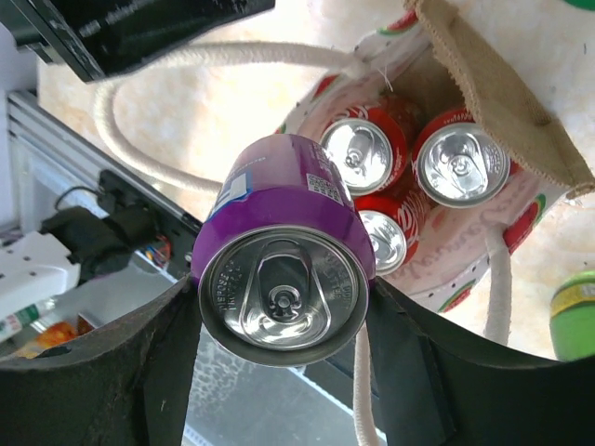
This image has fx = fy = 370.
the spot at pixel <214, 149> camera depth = 44.9 centimetres
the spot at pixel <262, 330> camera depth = 12.2 centimetres
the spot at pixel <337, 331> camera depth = 12.3 centimetres
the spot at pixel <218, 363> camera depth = 61.7 centimetres
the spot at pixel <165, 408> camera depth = 9.2 centimetres
